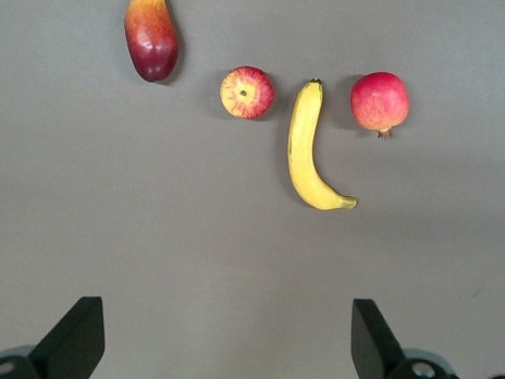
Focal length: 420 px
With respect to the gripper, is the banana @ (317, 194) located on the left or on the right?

Right, judging by the image.

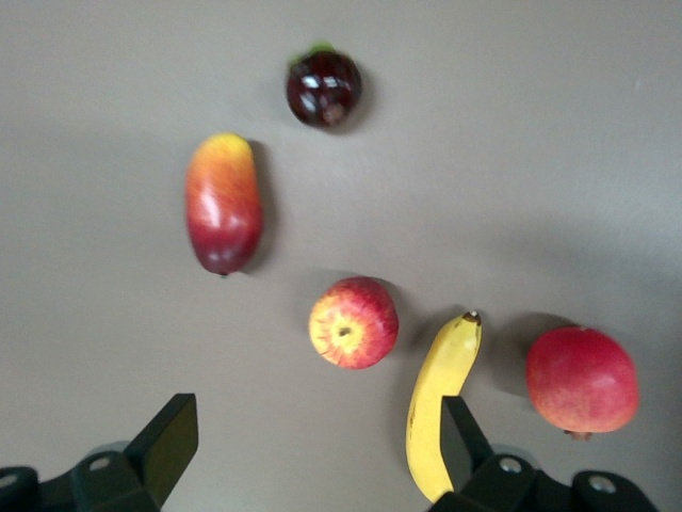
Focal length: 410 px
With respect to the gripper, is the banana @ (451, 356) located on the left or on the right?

Right, judging by the image.

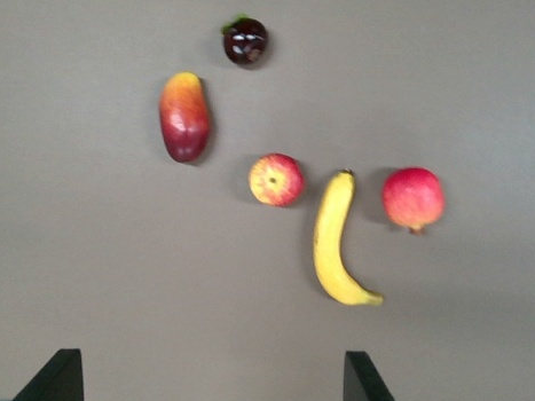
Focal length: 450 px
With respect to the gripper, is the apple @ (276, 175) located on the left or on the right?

Right, judging by the image.

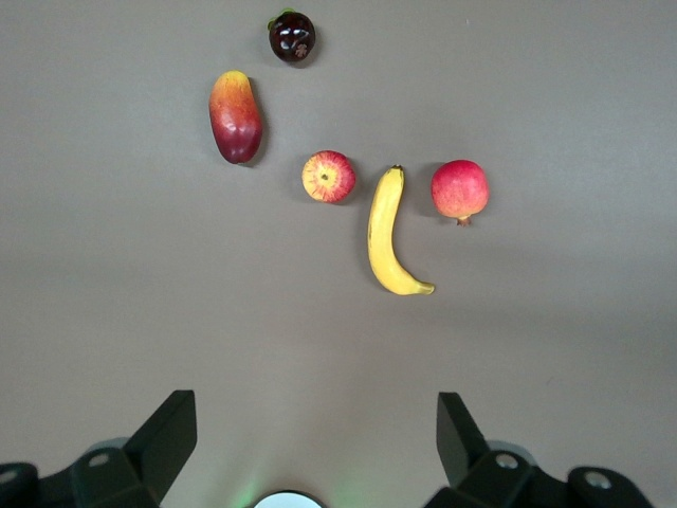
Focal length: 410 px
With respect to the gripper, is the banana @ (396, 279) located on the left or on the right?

Right, judging by the image.

